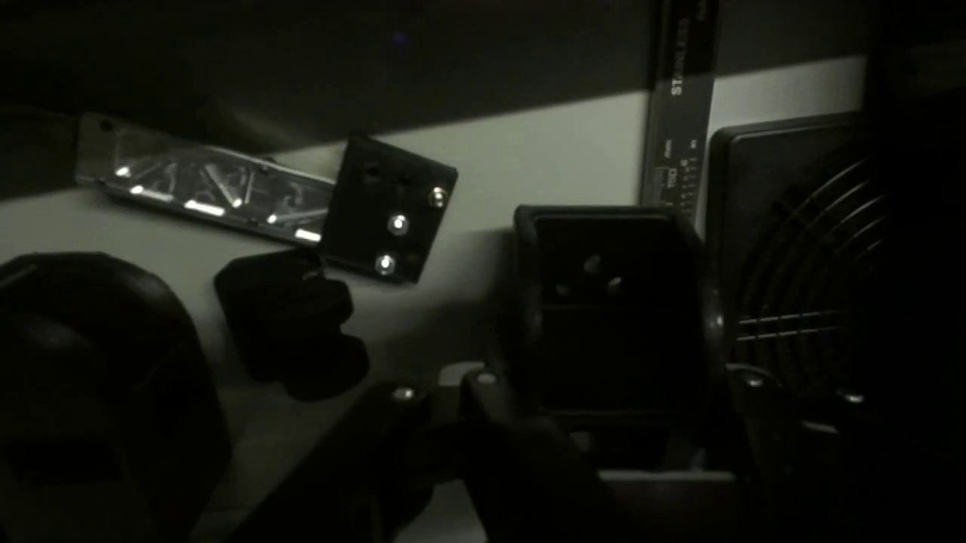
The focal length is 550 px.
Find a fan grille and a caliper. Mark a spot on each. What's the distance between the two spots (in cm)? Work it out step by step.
Fan grille: pixel (815, 263), depth ~ 16.8 cm
Caliper: pixel (675, 114), depth ~ 15.4 cm
Gap in the image plane ~ 6.3 cm
Depth gap = 16.8 - 15.4 = 1.4 cm
Distance = sqrt(gap in the image plane**2 + depth gap**2) = sqrt(6.3**2 + 1.4**2) = 6.5 cm
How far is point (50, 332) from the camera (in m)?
0.138
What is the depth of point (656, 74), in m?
0.152
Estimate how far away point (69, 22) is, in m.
0.142
